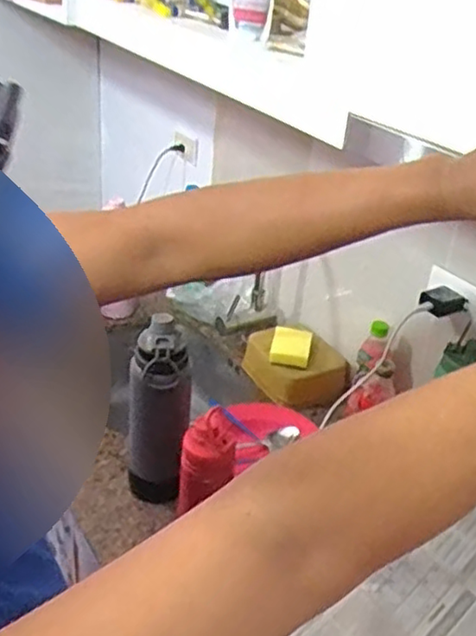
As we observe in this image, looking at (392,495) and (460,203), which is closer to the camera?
(392,495)

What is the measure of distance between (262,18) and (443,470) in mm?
737

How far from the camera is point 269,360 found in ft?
4.074

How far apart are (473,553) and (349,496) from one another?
0.554 m

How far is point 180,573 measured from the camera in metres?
0.281

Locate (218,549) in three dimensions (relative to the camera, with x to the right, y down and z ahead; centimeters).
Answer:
(-0.9, 10.5, 30.0)

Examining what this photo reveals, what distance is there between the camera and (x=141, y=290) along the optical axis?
589mm

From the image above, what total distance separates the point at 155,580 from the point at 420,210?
0.365 metres

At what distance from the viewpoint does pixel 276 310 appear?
142.4 cm

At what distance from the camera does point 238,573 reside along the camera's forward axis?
0.297m

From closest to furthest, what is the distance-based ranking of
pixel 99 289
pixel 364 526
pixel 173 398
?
pixel 364 526 < pixel 99 289 < pixel 173 398

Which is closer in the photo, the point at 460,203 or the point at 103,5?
the point at 460,203

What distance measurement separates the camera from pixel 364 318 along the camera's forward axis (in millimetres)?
1356

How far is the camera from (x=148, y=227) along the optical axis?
0.543 metres

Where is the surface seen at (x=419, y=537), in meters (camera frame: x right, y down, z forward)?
(0.100, 0.121, 0.360)

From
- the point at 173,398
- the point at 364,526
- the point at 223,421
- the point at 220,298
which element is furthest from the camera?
the point at 220,298

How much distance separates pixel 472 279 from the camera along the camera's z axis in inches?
39.50

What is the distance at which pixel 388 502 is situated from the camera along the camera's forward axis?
0.341 m

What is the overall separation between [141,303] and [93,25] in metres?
0.540

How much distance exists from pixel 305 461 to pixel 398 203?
0.270 meters

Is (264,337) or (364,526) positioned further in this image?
(264,337)

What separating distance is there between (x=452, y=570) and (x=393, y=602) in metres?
0.082

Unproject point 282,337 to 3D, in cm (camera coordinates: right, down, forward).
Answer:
(8.5, 3.8, 125.8)
